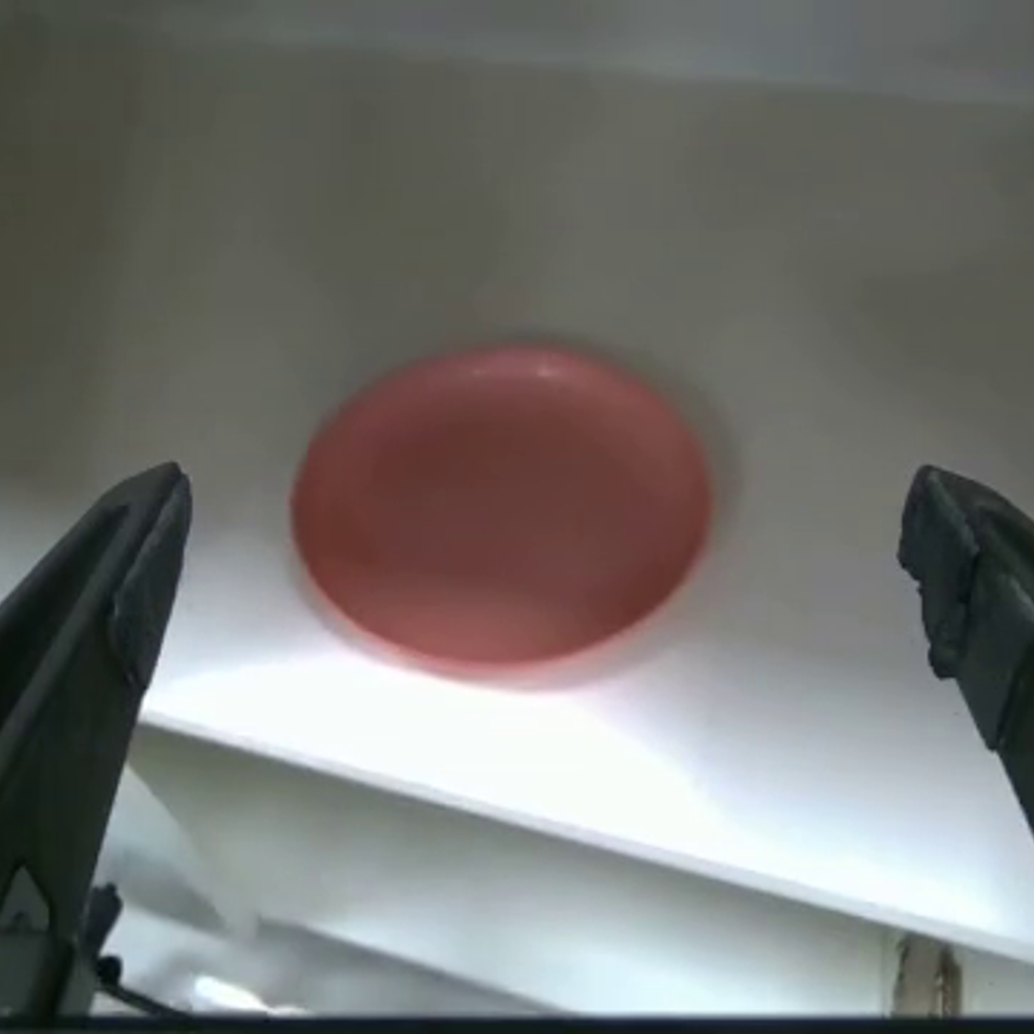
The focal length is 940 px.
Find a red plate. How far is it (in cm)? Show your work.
Location: (501, 492)
Opposite edges: (300, 550), (704, 464)
Apparent span = sqrt((704 - 300)^2 + (550 - 464)^2) = 413 px
Real span: about 15.6 cm
Depth = focal length * real span / apparent span = 940 * 15.6 / 413 = 35.5 cm
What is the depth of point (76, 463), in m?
0.411
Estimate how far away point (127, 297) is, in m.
0.465
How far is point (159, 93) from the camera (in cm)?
55.4
